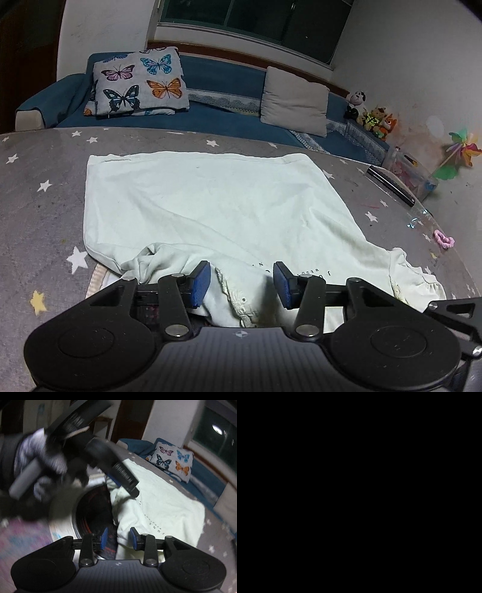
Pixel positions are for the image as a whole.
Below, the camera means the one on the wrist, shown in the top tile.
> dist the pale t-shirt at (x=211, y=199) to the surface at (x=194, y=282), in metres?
About 0.178 metres apart.
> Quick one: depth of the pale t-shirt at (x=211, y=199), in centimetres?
The pale t-shirt at (x=211, y=199) sits about 27.8 centimetres away.
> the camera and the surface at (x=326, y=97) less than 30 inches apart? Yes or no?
no
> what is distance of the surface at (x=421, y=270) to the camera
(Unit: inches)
Looks like 11.6 inches.
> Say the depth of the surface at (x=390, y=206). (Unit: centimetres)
About 42.5 centimetres.
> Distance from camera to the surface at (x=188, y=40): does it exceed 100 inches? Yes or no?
no
